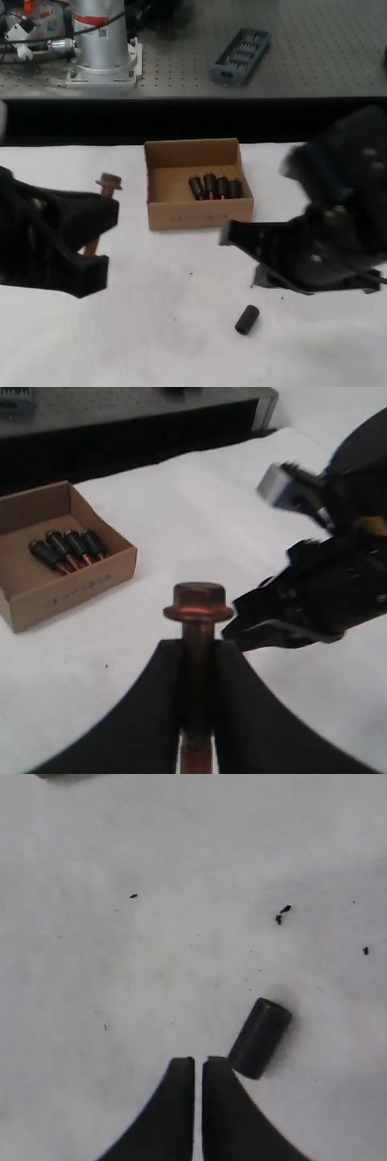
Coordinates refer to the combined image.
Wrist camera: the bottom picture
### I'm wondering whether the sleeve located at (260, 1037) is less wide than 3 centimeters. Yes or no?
Yes.

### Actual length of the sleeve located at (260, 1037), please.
3.5 centimeters.

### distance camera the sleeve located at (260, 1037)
19.5 centimeters.

